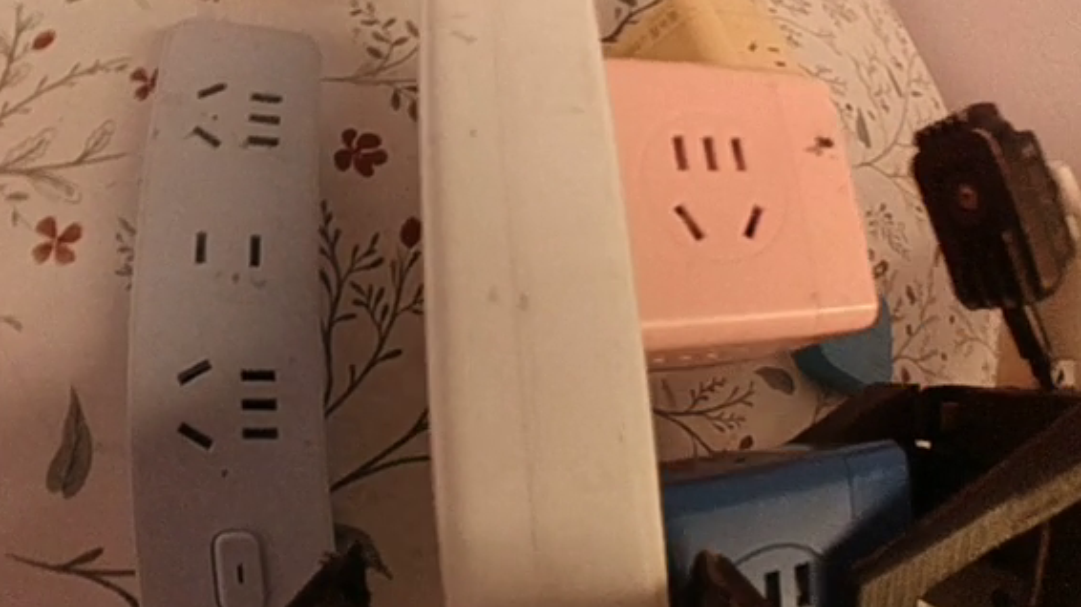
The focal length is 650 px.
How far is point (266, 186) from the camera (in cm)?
14.6
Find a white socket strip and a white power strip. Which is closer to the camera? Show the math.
White socket strip: at (228, 344), depth: about 12.9 cm
White power strip: at (545, 476), depth: about 8.5 cm
Comparison: 8.5 < 12.9
Closer: white power strip
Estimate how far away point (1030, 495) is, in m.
0.091
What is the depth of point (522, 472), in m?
0.085
